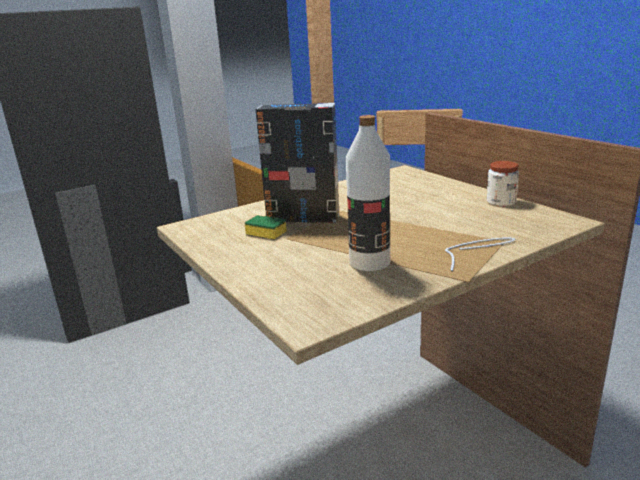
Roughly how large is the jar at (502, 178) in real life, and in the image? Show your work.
True size ≈ 11.7 cm
Edges: (501, 206), (504, 161)
Apparent size = √((504 − 501)² + (206 − 161)²) = 45 px
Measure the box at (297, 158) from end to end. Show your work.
True size ≈ 29.6 cm
Edges: (295, 104), (300, 221)
Apparent size = √((300 − 295)² + (221 − 104)²) = 117 px
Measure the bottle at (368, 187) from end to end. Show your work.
True size ≈ 31.5 cm
Edges: (368, 115), (368, 270)
Apparent size = 270 − 115 = 155 px
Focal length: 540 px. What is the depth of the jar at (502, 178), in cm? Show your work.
Distance from the camera = focal length × true size ÷ apparent size = 540 × 11.7 ÷ 45 = 140.4 cm
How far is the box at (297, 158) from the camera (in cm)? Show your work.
Distance from the camera = focal length × true size ÷ apparent size = 540 × 29.6 ÷ 117 = 136.6 cm
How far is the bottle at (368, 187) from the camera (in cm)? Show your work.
Distance from the camera = focal length × true size ÷ apparent size = 540 × 31.5 ÷ 155 = 109.7 cm
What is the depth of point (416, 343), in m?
2.335
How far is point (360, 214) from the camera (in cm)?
108.9
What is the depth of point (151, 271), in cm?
259.2
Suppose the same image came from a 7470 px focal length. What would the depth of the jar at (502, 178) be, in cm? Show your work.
Distance from the camera = focal length × true size ÷ apparent size = 7470 × 11.7 ÷ 45 = 1942.2 cm
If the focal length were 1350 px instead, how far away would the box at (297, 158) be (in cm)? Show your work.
Distance from the camera = focal length × true size ÷ apparent size = 1350 × 29.6 ÷ 117 = 341.5 cm
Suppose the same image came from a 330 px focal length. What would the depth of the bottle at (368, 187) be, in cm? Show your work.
Distance from the camera = focal length × true size ÷ apparent size = 330 × 31.5 ÷ 155 = 67.1 cm
